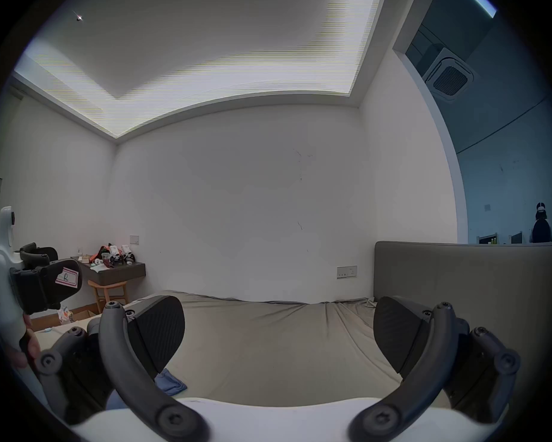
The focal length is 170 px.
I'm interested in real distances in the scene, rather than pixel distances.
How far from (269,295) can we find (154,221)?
136.0 centimetres

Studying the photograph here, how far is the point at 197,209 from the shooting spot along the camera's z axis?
1.446 metres

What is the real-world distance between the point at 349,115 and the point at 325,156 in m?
0.586

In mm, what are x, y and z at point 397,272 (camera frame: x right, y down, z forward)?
(801, 345, 900)

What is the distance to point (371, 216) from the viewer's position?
1320 millimetres

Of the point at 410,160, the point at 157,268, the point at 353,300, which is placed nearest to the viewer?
the point at 410,160

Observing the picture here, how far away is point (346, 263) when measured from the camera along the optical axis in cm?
131.2

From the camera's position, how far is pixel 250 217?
55.17 inches

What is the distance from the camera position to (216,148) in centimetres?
148.2

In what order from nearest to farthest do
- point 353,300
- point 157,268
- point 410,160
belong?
1. point 410,160
2. point 353,300
3. point 157,268

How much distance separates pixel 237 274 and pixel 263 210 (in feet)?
1.919

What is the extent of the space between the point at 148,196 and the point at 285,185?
1.483m

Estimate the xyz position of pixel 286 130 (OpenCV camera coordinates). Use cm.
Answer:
(9.3, -84.3, 144.2)

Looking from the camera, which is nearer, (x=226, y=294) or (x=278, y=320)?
(x=278, y=320)

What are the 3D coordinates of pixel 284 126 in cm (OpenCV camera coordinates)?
(8.3, -88.6, 144.6)

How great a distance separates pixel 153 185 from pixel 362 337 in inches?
87.42

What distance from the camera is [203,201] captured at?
144.9 cm

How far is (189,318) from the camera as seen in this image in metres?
0.936

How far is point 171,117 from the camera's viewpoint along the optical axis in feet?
4.749

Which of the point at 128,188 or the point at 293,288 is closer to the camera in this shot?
the point at 293,288

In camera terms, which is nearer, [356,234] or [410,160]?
[410,160]

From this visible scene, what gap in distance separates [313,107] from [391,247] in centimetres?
146.9

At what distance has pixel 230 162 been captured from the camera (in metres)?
1.457
